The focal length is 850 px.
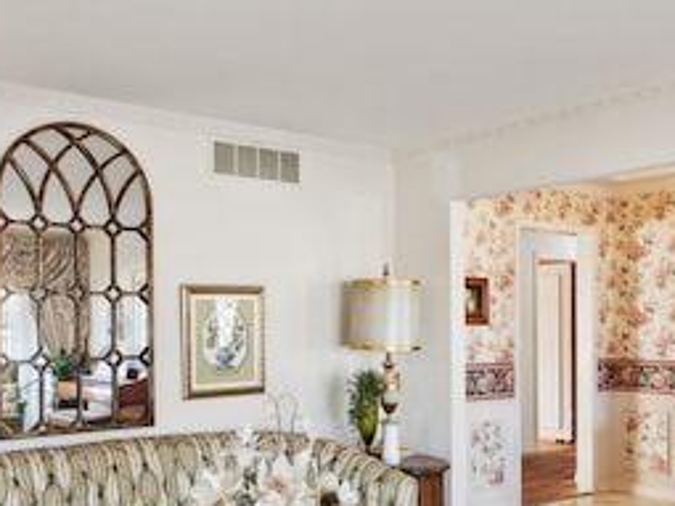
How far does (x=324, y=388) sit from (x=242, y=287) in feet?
2.89

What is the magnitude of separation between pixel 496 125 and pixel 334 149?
39.6 inches

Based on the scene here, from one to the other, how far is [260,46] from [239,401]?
211cm

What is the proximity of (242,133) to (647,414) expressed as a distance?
13.8ft

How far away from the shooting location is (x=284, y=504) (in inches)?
83.3

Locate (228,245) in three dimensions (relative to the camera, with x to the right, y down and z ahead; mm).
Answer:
(-631, -38, 4847)

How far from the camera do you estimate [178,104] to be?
4.44 metres

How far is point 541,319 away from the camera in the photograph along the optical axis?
9.00m

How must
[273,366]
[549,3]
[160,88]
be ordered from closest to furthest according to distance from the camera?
[549,3] < [160,88] < [273,366]

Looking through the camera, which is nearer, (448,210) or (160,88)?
(160,88)

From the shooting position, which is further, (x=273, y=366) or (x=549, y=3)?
(x=273, y=366)

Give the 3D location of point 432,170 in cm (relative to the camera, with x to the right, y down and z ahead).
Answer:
(58, -50, 549)

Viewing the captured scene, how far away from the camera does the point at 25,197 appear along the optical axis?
406cm

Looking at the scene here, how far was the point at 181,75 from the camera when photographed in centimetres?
395

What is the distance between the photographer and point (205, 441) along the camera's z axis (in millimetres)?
4341

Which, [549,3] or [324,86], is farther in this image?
[324,86]

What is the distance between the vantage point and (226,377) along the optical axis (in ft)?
15.6

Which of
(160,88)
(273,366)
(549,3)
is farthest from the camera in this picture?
(273,366)

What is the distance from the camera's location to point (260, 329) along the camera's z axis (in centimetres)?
494

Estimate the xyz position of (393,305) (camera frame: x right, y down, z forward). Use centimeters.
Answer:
(31, 32, 495)

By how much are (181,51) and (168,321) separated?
153 centimetres

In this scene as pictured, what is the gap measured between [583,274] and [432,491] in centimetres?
295

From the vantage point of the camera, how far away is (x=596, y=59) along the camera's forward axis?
391 cm
